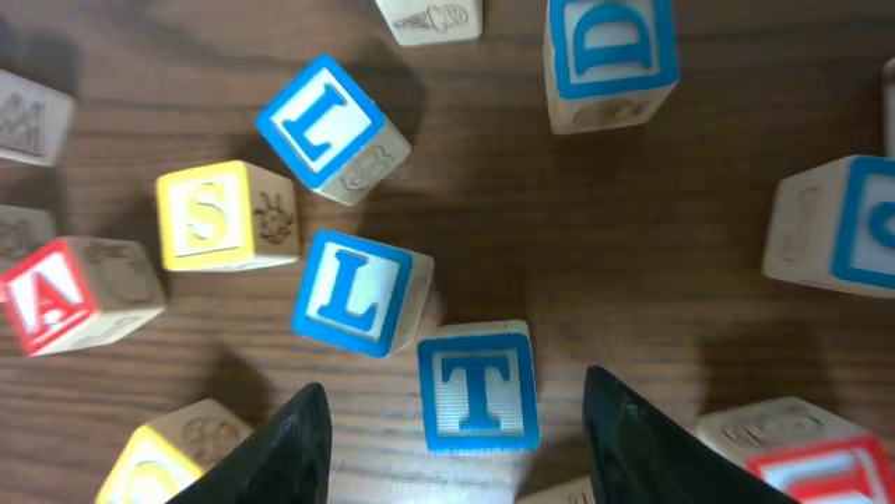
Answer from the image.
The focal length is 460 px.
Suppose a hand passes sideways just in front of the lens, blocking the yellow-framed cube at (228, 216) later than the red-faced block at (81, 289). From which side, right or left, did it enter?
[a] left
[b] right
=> [a]
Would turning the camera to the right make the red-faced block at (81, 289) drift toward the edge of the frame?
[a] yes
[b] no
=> [a]
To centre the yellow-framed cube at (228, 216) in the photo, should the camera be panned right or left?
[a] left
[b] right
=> [a]
